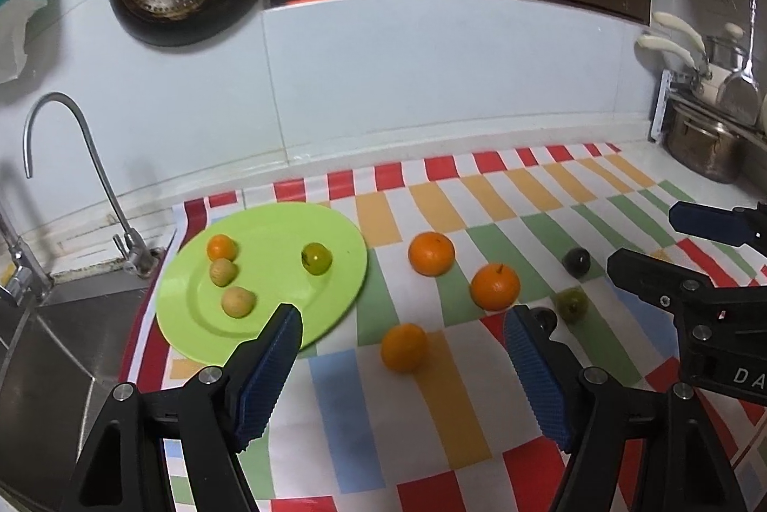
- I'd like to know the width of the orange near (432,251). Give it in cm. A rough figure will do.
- 4 cm
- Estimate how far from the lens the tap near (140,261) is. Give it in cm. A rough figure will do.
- 32 cm
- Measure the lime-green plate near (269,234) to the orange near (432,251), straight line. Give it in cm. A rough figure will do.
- 19 cm
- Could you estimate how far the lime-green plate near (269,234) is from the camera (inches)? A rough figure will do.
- 14 in
